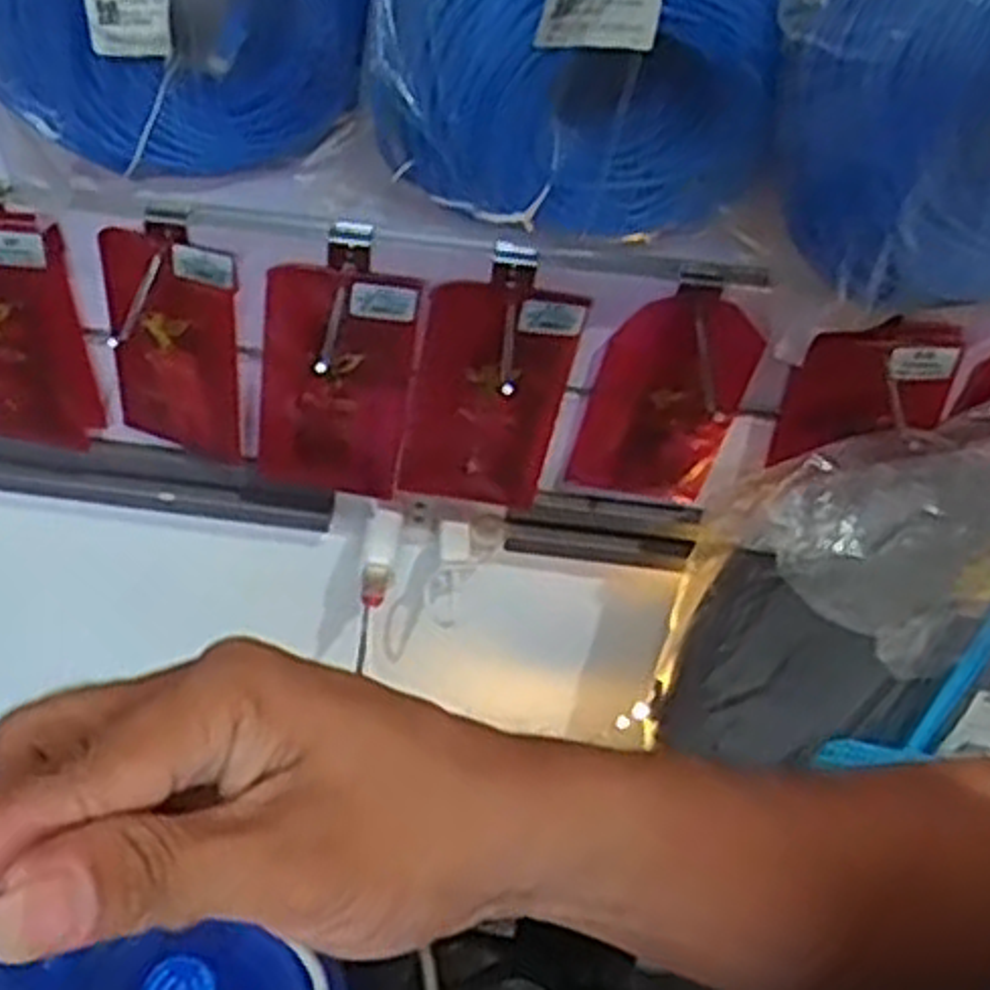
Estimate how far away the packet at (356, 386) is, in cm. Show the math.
Edges: (337, 268), (337, 492)
Real size ≈ 13.1 cm
Apparent size = 492 − 268 = 224 px
Focal length ≈ 1160 px
Depth = focal length × real size / apparent size = 1160 × 13.1 / 224 = 67.8 cm
